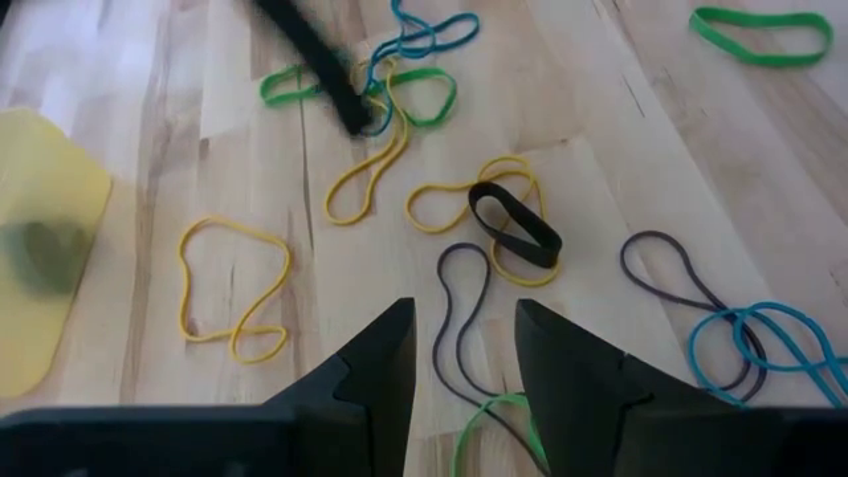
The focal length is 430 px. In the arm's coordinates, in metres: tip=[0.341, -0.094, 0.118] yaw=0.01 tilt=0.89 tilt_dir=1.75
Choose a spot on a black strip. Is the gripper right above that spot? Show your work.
Black strip: at (539, 253)
Spot straight below the gripper: (498, 395)
Offset right in the image ≈ 0.027 m
Offset up in the image ≈ 0.063 m
Image right, in the arm's axes = (cos(yaw), sin(yaw)) = (cos(0.01), sin(0.01)) = (1.000, 0.010)
Image up, in the arm's axes = (-sin(yaw), cos(yaw)) = (-0.010, 1.000)
Move = offset right · image right + offset up · image up = 0.027 · (1.000, 0.010) + 0.063 · (-0.010, 1.000) = (0.026, 0.063) m
Goal = tip + move = (0.341, -0.094) + (0.026, 0.063) = (0.367, -0.031) m
Distance to move = √(0.026² + 0.063²) = 0.068 m
Lined up (within 0.02 m)? 0.068 ≥ 0.02, so no
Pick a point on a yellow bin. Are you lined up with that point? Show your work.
Yellow bin: at (54, 180)
Spot straight below the gripper: (498, 395)
Offset right in the image ≈ -0.283 m
Offset up in the image ≈ 0.143 m
Image right, in the arm's axes = (cos(yaw), sin(yaw)) = (cos(0.01), sin(0.01)) = (1.000, 0.010)
Image up, in the arm's axes = (-sin(yaw), cos(yaw)) = (-0.010, 1.000)
Move = offset right · image right + offset up · image up = -0.283 · (1.000, 0.010) + 0.143 · (-0.010, 1.000) = (-0.284, 0.140) m
Goal = tip + move = (0.341, -0.094) + (-0.284, 0.140) = (0.057, 0.046) m
Distance to move = √((-0.284)² + 0.140²) = 0.317 m
Lined up (within 0.02 m)? 0.317 ≥ 0.02, so no
